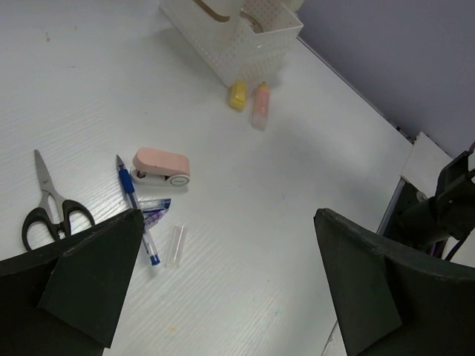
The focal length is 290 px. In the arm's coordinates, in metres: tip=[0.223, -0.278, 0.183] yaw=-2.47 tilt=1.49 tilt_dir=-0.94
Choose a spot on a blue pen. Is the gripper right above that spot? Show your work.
Blue pen: pixel (124, 177)
Spot straight below the gripper: (167, 290)
Offset right in the image ≈ -0.062 m
Offset up in the image ≈ 0.108 m
Image right, in the arm's axes = (cos(yaw), sin(yaw)) = (cos(-2.47), sin(-2.47)) = (-0.783, -0.622)
Image up, in the arm's axes = (-sin(yaw), cos(yaw)) = (0.622, -0.783)
Move = offset right × image right + offset up × image up = -0.062 × (-0.783, -0.622) + 0.108 × (0.622, -0.783) = (0.116, -0.046) m
Target = tip + move = (0.223, -0.278) + (0.116, -0.046) = (0.339, -0.324) m
Distance to move = √(0.116² + (-0.046)²) = 0.125 m
Lined up (within 0.02 m)? 0.125 ≥ 0.02, so no
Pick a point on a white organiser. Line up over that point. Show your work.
White organiser: pixel (240, 53)
Spot straight below the gripper: (167, 290)
Offset right in the image ≈ 0.049 m
Offset up in the image ≈ 0.312 m
Image right, in the arm's axes = (cos(yaw), sin(yaw)) = (cos(-2.47), sin(-2.47)) = (-0.783, -0.622)
Image up, in the arm's axes = (-sin(yaw), cos(yaw)) = (0.622, -0.783)
Move = offset right × image right + offset up × image up = 0.049 × (-0.783, -0.622) + 0.312 × (0.622, -0.783) = (0.156, -0.275) m
Target = tip + move = (0.223, -0.278) + (0.156, -0.275) = (0.379, -0.553) m
Distance to move = √(0.156² + (-0.275)²) = 0.316 m
Lined up already (within 0.02 m)? 0.316 ≥ 0.02, so no
